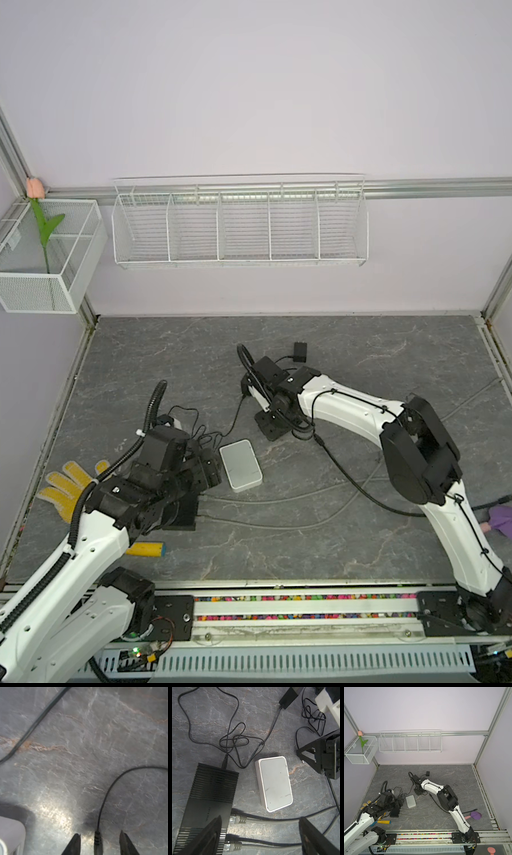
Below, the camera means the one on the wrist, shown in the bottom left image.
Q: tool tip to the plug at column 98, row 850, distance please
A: 0.019 meters
